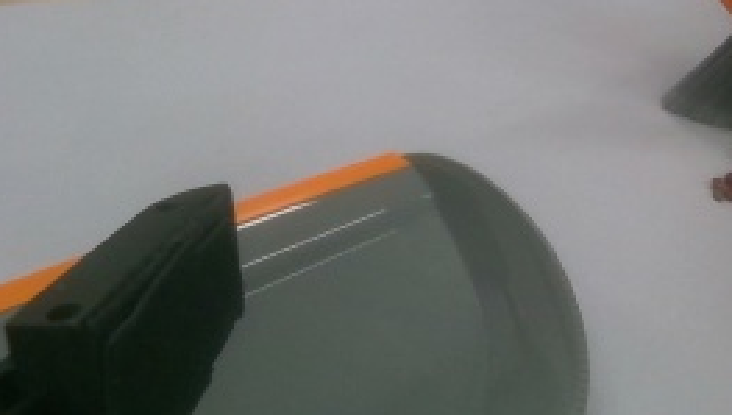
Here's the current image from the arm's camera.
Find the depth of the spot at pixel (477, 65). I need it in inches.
12.8 inches

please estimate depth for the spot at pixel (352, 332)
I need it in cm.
19.5 centimeters

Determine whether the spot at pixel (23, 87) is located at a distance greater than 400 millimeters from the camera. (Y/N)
N

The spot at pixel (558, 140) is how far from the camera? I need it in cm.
27.9 centimeters

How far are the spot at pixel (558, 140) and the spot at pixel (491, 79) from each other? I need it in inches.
2.3 inches

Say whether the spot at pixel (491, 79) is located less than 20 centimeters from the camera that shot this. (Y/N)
N

